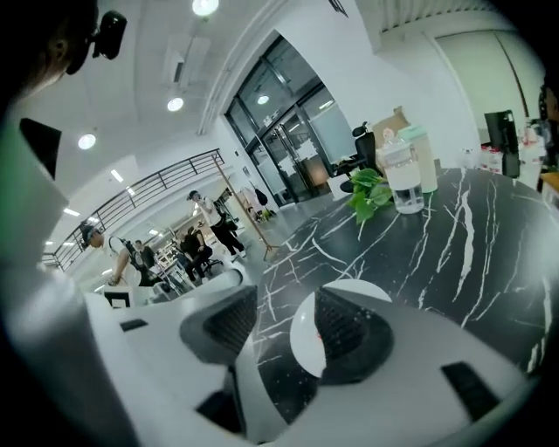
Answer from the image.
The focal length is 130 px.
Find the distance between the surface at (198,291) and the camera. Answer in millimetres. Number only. 125
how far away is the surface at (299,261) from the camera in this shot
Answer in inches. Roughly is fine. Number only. 14
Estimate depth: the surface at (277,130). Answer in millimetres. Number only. 3460
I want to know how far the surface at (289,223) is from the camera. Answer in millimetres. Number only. 3096
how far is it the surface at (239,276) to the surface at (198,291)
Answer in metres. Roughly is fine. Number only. 0.05
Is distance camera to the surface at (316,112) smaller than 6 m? yes
